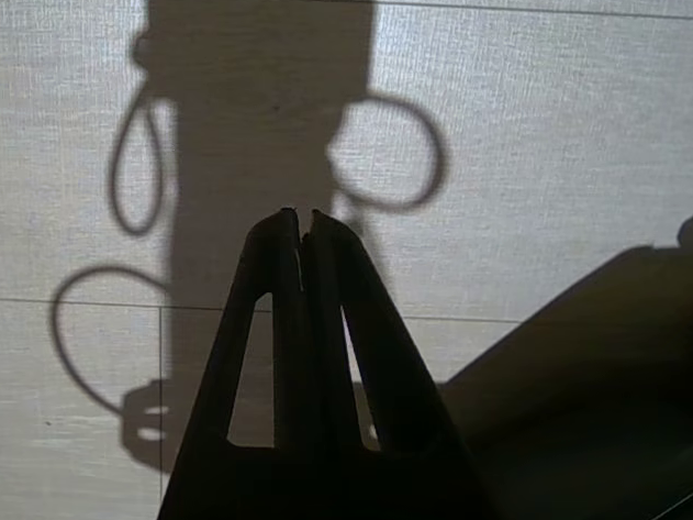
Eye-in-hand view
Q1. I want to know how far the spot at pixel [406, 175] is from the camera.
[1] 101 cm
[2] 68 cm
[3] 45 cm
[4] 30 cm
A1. 3

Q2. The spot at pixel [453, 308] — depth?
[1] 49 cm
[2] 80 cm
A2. 1

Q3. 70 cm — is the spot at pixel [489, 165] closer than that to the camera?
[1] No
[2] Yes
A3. 2

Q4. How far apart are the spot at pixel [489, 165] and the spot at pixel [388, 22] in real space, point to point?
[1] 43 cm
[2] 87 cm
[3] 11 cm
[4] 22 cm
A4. 3

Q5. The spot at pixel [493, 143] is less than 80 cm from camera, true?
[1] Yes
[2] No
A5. 1

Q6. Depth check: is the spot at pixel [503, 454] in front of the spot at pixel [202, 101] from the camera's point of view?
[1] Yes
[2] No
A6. 2

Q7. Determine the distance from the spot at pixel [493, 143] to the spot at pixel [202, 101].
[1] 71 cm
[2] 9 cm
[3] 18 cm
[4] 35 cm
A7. 3

